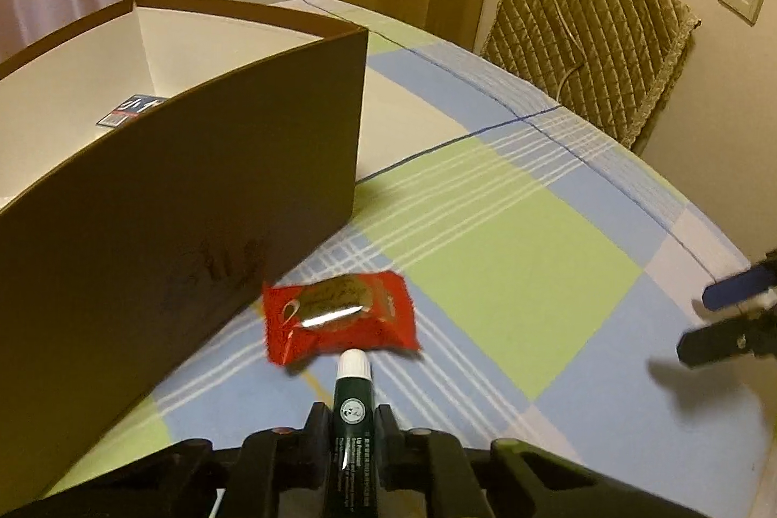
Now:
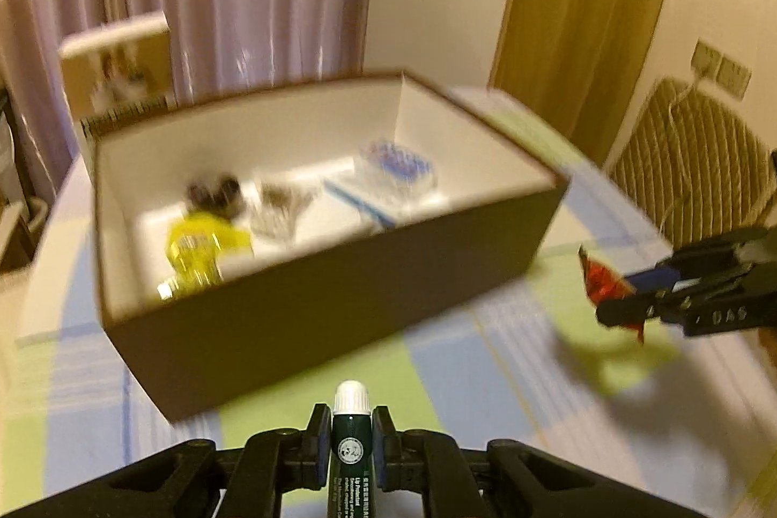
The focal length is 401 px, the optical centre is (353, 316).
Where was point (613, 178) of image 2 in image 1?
[487, 62]
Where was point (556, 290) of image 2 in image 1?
[422, 227]
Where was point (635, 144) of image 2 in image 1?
[503, 17]
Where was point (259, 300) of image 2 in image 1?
out of view
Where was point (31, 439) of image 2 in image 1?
out of view
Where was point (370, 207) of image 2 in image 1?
hidden
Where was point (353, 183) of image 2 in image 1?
hidden
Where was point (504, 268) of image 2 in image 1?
[307, 228]
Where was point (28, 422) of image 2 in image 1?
out of view
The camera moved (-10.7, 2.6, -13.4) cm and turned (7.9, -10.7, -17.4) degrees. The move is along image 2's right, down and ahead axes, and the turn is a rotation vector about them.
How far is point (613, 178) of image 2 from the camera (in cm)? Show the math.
In image 1: (487, 62)
Lens distortion: too large to triangulate
Depth: about 87.2 cm
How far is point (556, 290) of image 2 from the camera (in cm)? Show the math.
In image 1: (422, 227)
Lens distortion: too large to triangulate
Depth: about 36.1 cm
